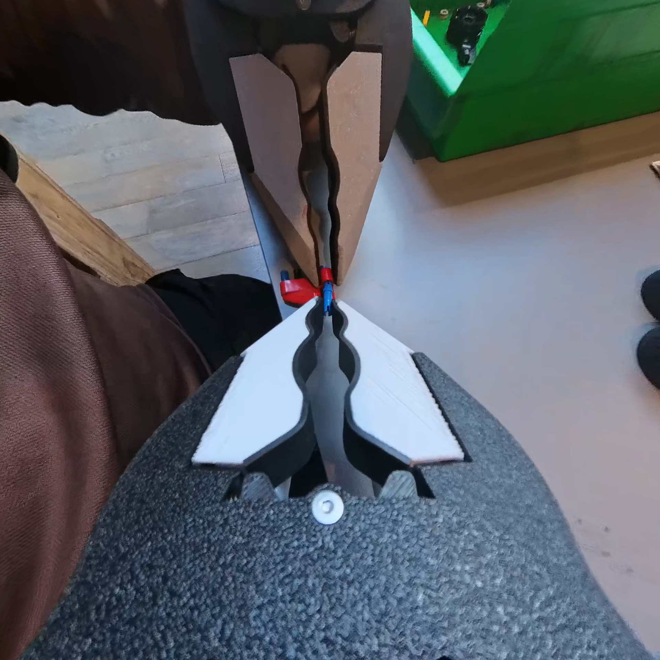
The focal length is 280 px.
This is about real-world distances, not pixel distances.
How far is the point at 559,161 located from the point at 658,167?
6.9cm

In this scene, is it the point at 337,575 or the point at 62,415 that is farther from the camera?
the point at 62,415

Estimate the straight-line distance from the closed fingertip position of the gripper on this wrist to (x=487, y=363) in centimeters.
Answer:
9.6

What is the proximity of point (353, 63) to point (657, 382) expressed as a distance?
0.221 meters

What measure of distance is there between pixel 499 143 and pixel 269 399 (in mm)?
248

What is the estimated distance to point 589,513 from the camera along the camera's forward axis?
0.132 m

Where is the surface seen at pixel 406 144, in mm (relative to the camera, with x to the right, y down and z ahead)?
(59, -144, 215)

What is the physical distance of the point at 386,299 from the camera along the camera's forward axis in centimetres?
17.0

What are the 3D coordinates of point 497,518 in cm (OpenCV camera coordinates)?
(3.2, 3.7, 5.4)

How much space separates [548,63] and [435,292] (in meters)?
0.138

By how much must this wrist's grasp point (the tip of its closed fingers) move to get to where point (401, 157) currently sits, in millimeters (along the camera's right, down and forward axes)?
(55, -117, 57)

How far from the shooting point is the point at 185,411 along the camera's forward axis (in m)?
0.075

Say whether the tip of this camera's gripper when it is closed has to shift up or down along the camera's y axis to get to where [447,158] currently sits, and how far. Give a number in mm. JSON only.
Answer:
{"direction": "up", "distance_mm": 112}

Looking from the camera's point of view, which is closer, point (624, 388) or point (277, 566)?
point (277, 566)

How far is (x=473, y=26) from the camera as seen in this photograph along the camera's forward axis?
238mm

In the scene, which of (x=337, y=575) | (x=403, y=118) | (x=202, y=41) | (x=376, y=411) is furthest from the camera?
(x=403, y=118)

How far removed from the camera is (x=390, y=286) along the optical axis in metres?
0.173

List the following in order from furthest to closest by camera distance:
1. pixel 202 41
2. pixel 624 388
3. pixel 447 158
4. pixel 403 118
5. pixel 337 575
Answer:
pixel 403 118 > pixel 447 158 > pixel 624 388 > pixel 202 41 > pixel 337 575

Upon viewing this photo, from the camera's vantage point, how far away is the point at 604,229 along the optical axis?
19.0cm

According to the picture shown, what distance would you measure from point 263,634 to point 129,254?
903 mm

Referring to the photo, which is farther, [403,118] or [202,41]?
[403,118]

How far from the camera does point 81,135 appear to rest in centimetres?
117.9

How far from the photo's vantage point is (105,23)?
155 mm

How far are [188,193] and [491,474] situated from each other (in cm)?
129.6

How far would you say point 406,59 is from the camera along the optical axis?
12.0 cm

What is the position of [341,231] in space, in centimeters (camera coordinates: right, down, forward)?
(0.6, -5.0, 14.0)

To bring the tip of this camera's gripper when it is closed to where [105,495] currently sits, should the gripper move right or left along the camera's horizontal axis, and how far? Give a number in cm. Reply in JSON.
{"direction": "left", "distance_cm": 9.3}
